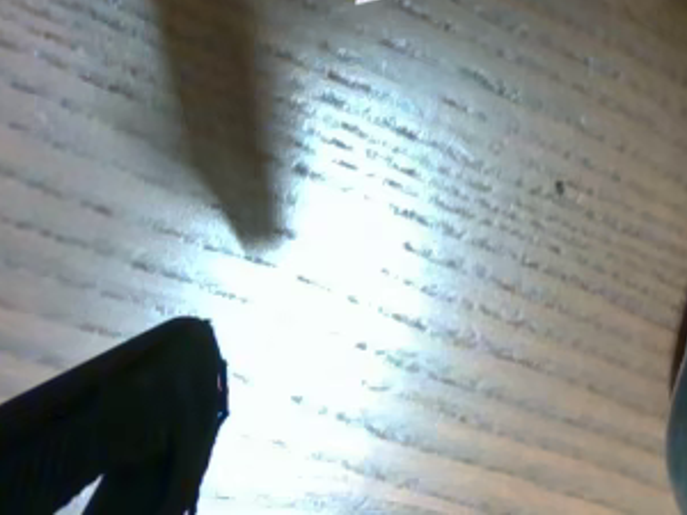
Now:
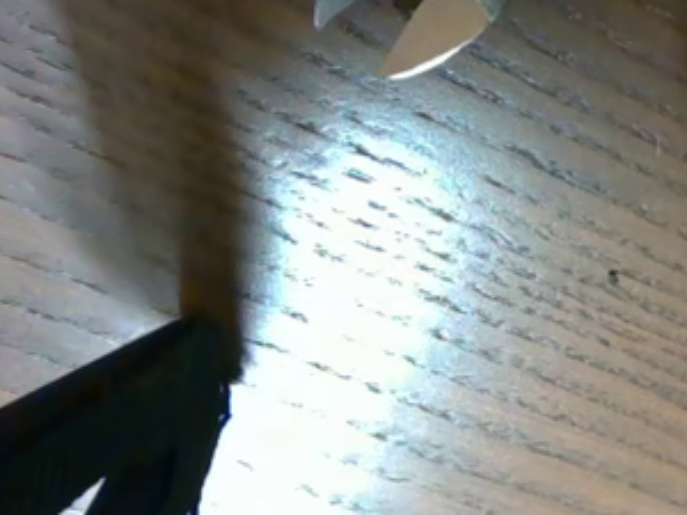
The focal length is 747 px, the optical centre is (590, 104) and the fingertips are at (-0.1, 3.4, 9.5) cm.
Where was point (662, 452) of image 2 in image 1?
[614, 355]
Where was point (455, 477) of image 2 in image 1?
[429, 384]
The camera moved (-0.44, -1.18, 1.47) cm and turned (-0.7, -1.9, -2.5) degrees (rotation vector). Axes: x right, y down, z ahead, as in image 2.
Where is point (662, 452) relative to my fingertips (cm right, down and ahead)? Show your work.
Same point in image 1: (614, 355)
Lens distortion: small
Without the rotation = (614, 355) rotated by (0.7, 1.9, 2.5) degrees = (628, 347)
Disparity in y = 347 − 452 = -105 px
Pixels from centre = 347 − 104 = 243 px
Depth = (focal length × move down − pixels from centre × move ahead) ÷ disparity = (747 × (-1.18) − 243 × 1.47) ÷ (-105) = (-881.46 − 357.21) ÷ (-105) = -1238.67 ÷ (-105) = 11.8 cm
Right of the camera = (x − centre x) × depth ÷ focal length = (662 − 590) × 11.8 ÷ 747 = 1.1 cm
Down from the camera = (y − centre y) × depth ÷ focal length = (452 − 104) × 11.8 ÷ 747 = 5.5 cm
From the fingertips = (right, down, depth) − fingertips = (1.1, 5.5, 11.8) − (-0.1, 3.4, 9.5) = (1.2, 2.1, 2.3) cm
If I closed now, would that point be between the fingertips? no
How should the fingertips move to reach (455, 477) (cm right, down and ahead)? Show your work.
Same point in image 1: (429, 384)
Lens distortion: small
Without the rotation = (429, 384) rotated by (0.7, 1.9, 2.5) degrees = (444, 365)
Disparity in y = 365 − 477 = -112 px
Pixels from centre = 365 − 104 = 261 px
Depth = (focal length × move down − pixels from centre × move ahead) ÷ disparity = (747 × (-1.18) − 261 × 1.47) ÷ (-112) = (-881.46 − 383.67) ÷ (-112) = -1265.13 ÷ (-112) = 11.3 cm
Right of the camera = (x − centre x) × depth ÷ focal length = (455 − 590) × 11.3 ÷ 747 = -2.0 cm
Down from the camera = (y − centre y) × depth ÷ focal length = (477 − 104) × 11.3 ÷ 747 = 5.6 cm
From the fingertips = (right, down, depth) − fingertips = (-2.0, 5.6, 11.3) − (-0.1, 3.4, 9.5) = (-1.9, 2.2, 1.8) cm
If I closed now, would that point be between the fingertips? no
